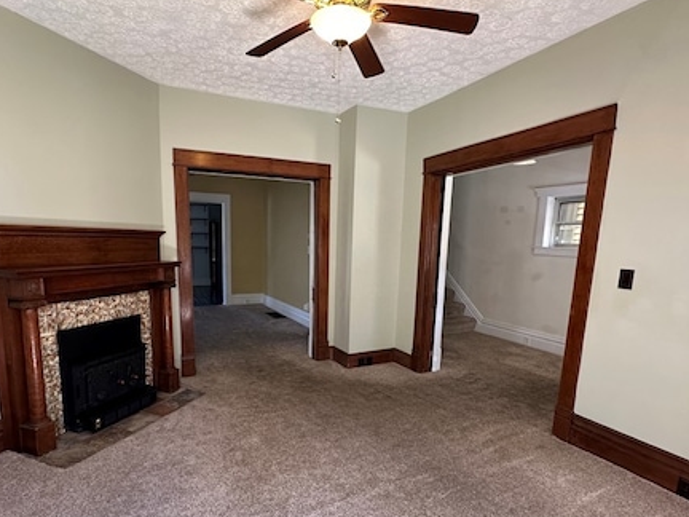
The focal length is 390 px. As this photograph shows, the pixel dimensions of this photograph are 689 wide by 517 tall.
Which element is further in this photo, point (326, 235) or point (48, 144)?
point (326, 235)

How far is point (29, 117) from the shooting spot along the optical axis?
2399 millimetres

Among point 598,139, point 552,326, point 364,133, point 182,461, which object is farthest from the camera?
point 552,326

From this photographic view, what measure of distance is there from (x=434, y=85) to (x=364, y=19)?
179cm

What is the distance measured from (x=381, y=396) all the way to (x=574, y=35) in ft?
9.18

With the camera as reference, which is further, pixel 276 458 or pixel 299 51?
pixel 299 51

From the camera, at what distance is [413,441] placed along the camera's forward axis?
252 cm

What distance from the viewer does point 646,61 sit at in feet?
7.71

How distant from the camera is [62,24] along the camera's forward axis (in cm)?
248

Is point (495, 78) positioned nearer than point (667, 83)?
No

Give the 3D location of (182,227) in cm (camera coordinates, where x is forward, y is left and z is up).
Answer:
(353, 147, 25)

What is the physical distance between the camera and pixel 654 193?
89.6 inches

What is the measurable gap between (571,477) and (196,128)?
3.81 m

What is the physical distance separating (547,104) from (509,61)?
1.50 ft

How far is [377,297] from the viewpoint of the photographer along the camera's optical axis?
4.16m

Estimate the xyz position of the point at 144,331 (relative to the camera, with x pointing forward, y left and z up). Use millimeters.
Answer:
(3095, 1654, -610)

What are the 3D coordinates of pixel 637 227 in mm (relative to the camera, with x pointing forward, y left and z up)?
(2335, -1614, 147)

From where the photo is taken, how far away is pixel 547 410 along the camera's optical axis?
10.2 feet

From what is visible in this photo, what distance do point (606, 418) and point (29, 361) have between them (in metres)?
3.49

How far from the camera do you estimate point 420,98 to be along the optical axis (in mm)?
3771

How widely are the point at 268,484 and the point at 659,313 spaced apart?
230cm

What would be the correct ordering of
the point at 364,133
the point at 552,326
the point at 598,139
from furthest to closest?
the point at 552,326
the point at 364,133
the point at 598,139

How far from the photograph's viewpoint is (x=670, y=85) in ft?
7.39
